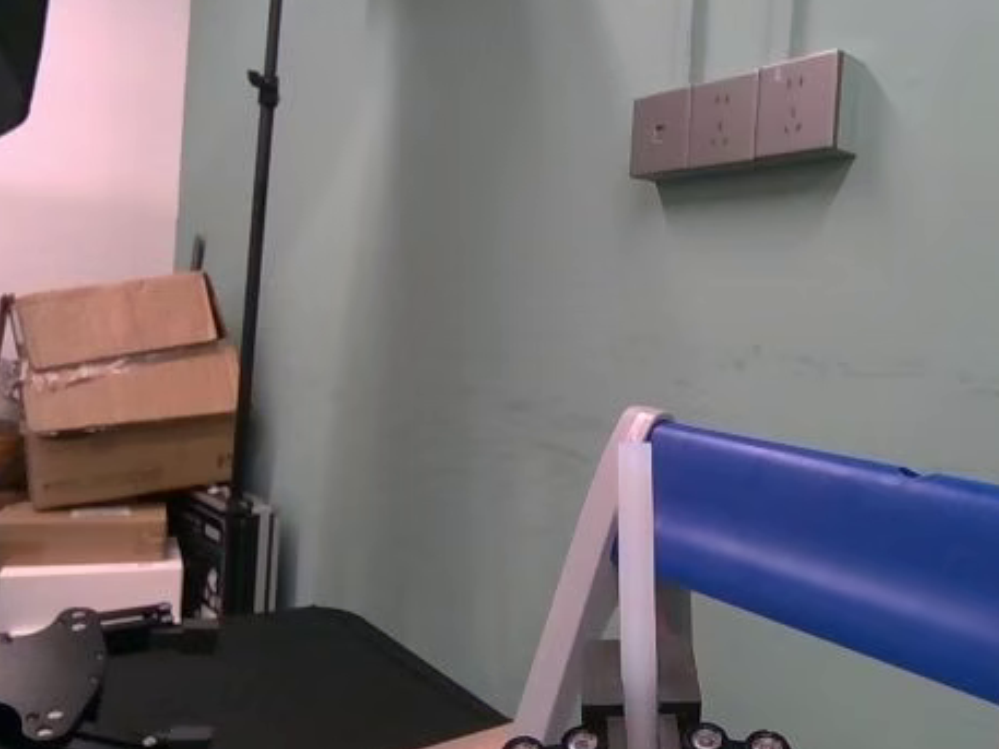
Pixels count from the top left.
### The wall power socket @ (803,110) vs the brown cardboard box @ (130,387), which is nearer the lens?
wall power socket

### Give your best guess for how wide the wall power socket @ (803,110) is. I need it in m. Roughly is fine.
0.09

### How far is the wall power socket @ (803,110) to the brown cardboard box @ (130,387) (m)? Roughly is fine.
1.45

